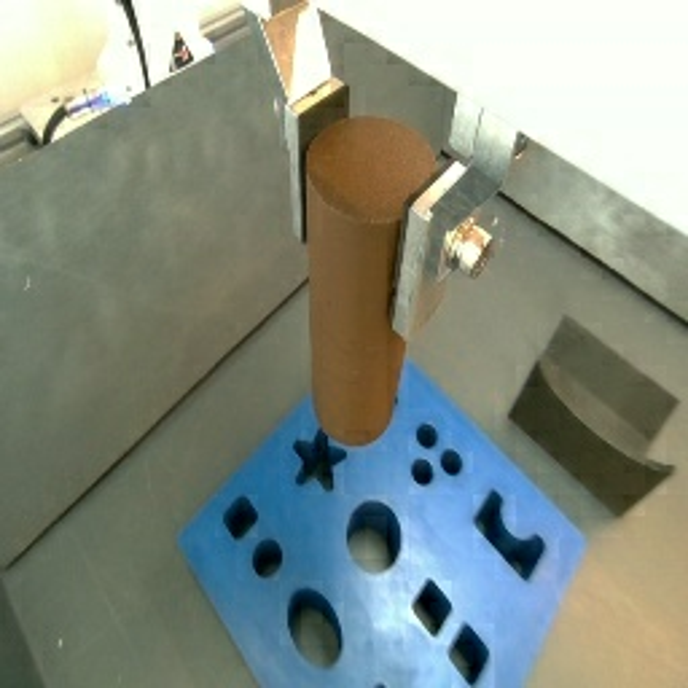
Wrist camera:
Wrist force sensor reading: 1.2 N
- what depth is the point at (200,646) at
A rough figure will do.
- Roughly 13 in
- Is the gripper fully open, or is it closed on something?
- Closed on a brown cylinder.
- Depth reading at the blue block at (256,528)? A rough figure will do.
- Roughly 13 in
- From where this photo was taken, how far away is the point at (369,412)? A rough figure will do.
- Roughly 7 in
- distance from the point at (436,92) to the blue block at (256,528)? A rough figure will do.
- Roughly 19 in
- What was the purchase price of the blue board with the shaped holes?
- The photo cannot show its price.
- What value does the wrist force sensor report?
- The wrist force sensor reports 1.2 N.
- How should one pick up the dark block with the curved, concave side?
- Grasp it firmly by its flat sides.
